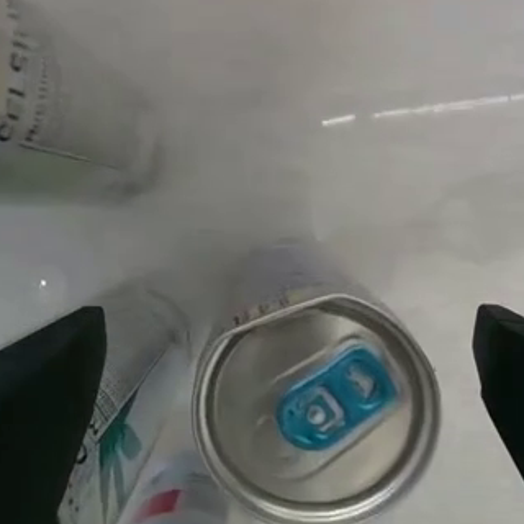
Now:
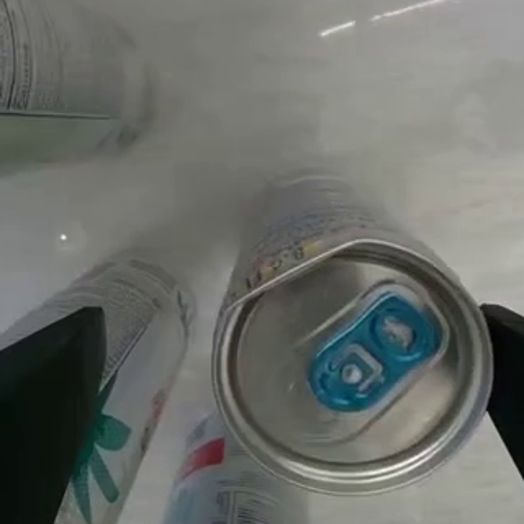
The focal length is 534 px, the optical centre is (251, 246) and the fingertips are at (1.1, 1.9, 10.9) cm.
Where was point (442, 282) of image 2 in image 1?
[404, 342]
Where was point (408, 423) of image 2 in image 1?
[361, 468]
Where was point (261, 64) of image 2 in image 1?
[264, 142]
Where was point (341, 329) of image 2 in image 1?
[311, 373]
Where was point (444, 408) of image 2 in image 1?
[394, 458]
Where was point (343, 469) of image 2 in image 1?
[297, 507]
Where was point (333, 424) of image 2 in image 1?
[293, 462]
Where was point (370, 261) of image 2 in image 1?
[344, 316]
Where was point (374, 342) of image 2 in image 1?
[339, 388]
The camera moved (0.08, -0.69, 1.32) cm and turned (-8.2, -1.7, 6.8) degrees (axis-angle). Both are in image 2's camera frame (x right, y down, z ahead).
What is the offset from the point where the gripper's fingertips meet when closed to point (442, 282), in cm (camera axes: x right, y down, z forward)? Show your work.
Same point in image 1: (404, 342)
Lens distortion: small
With the camera's turn undone = (404, 342) rotated by (8.2, 1.7, -6.8) degrees = (425, 246)
Parallax in y = 246 − 282 = -36 px
Pixels from centre = 246 − 246 = 0 px
Depth = (focal length × move down − pixels from centre × move ahead) ÷ parallax = (534 × (-0.69) − 0 × 1.32) ÷ (-36) = (-368.46 − 0) ÷ (-36) = -368.46 ÷ (-36) = 10.2 cm
Right of the camera = (x − centre x) × depth ÷ focal length = (442 − 251) × 10.2 ÷ 534 = 3.6 cm
Down from the camera = (y − centre y) × depth ÷ focal length = (282 − 246) × 10.2 ÷ 534 = 0.7 cm
From the fingertips = (right, down, depth) − fingertips = (3.6, 0.7, 10.2) − (1.1, 1.9, 10.9) = (2.5, -1.2, -0.7) cm
Between the fingers? maybe
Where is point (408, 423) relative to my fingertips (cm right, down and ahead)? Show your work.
Same point in image 1: (361, 468)
Lens distortion: small
With the camera's turn undone = (361, 468) rotated by (8.2, 1.7, -6.8) degrees = (392, 370)
Parallax in y = 370 − 423 = -53 px
Pixels from centre = 370 − 246 = 124 px
Depth = (focal length × move down − pixels from centre × move ahead) ÷ parallax = (534 × (-0.69) − 124 × 1.32) ÷ (-53) = (-368.46 − 163.68) ÷ (-53) = -532.14 ÷ (-53) = 10.0 cm
Right of the camera = (x − centre x) × depth ÷ focal length = (408 − 251) × 10.0 ÷ 534 = 2.9 cm
Down from the camera = (y − centre y) × depth ÷ focal length = (423 − 246) × 10.0 ÷ 534 = 3.3 cm
From the fingertips = (right, down, depth) − fingertips = (2.9, 3.3, 10.0) − (1.1, 1.9, 10.9) = (1.8, 1.4, -0.9) cm
Between the fingers? maybe
